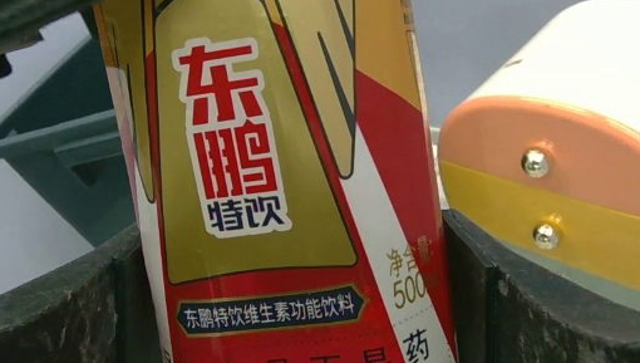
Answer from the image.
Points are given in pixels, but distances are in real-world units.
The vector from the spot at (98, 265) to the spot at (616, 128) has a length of 33.5 cm.
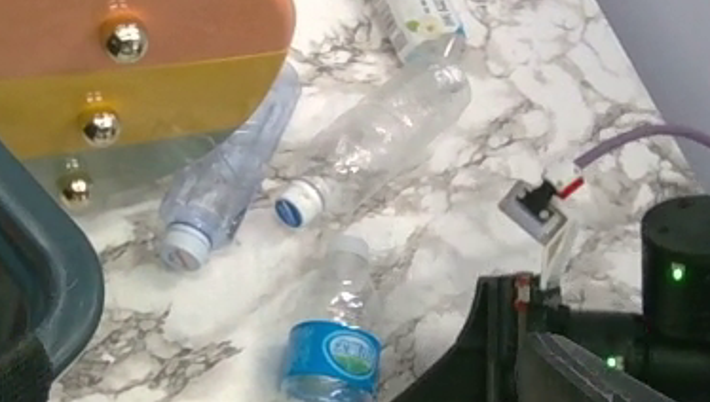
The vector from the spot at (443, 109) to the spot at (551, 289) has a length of 28.2 cm.
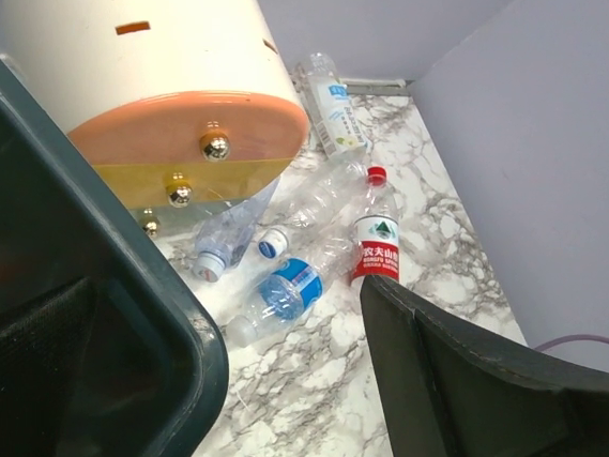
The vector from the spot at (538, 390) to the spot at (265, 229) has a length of 54.8 cm.
